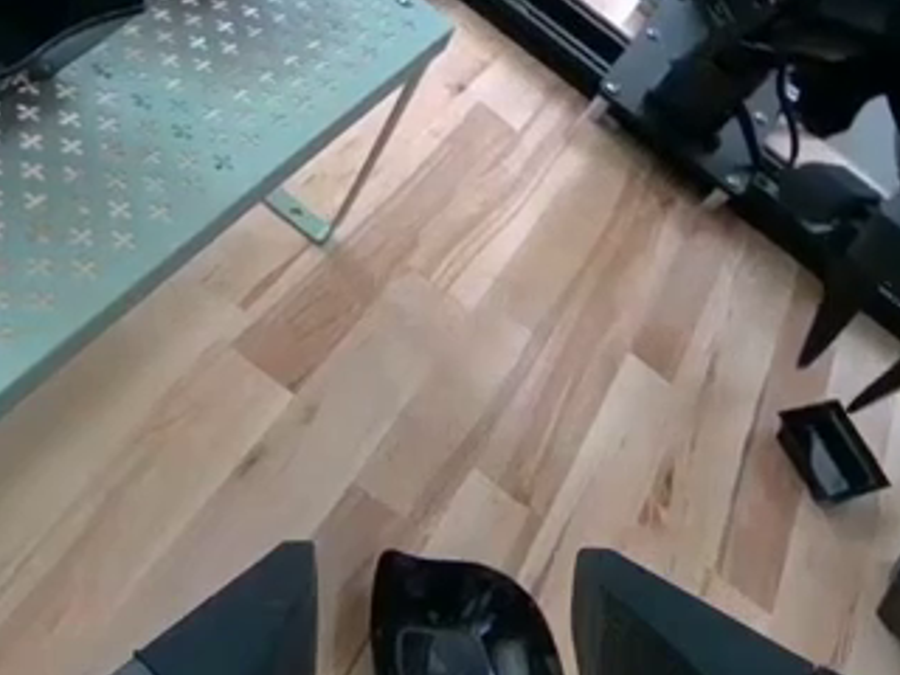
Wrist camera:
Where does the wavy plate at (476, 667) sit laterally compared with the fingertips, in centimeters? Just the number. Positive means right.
2.8
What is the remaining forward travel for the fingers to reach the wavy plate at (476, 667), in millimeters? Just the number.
218
